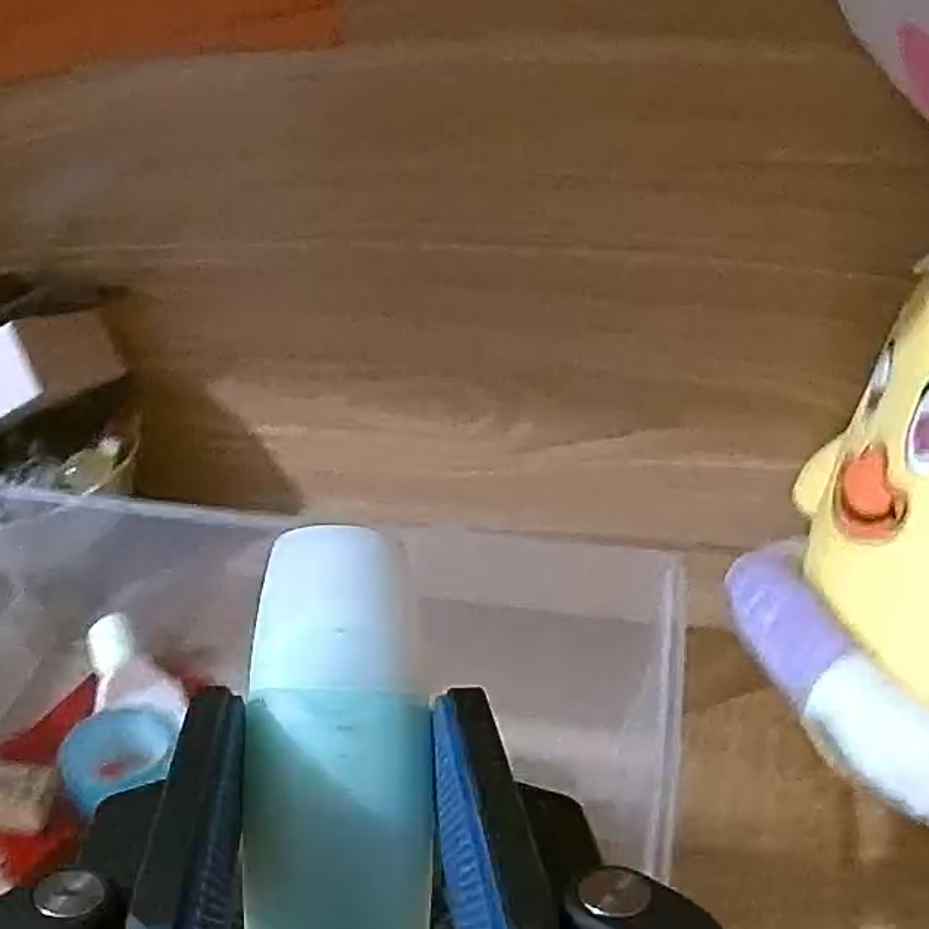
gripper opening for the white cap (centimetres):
2.3
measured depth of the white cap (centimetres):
12.8
